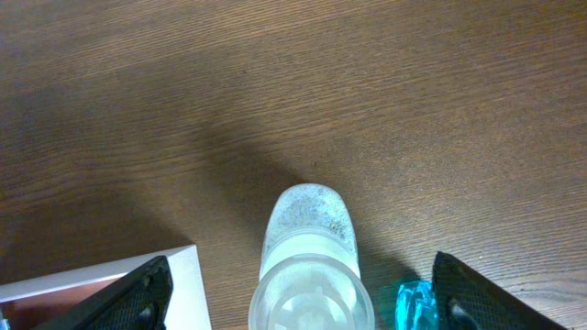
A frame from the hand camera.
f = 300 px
Of point 32,140 and point 326,309, nearest the camera position is point 326,309.
Point 459,245 lies at roughly twenty-four centimetres from the camera.
In this image, the depth of point 132,14 is roughly twenty-seven centimetres.
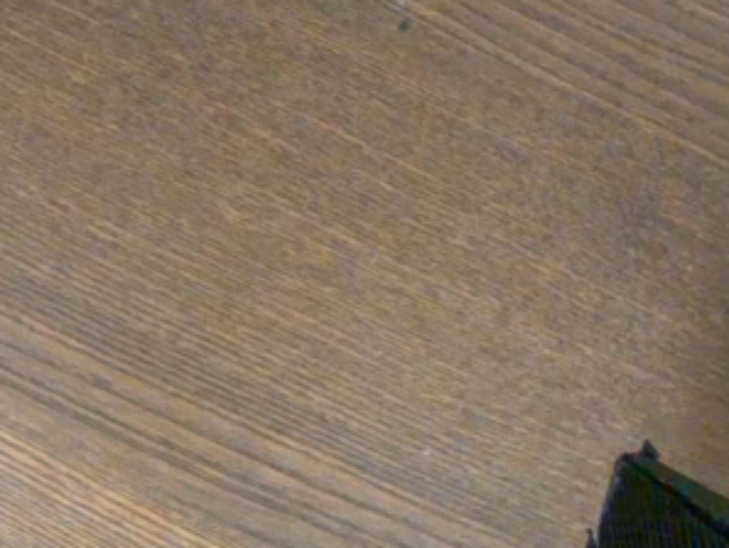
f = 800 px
Point 663,256 lies at roughly twenty-seven centimetres from the camera.
In this image, the depth of point 369,473 is roughly twenty-five centimetres.
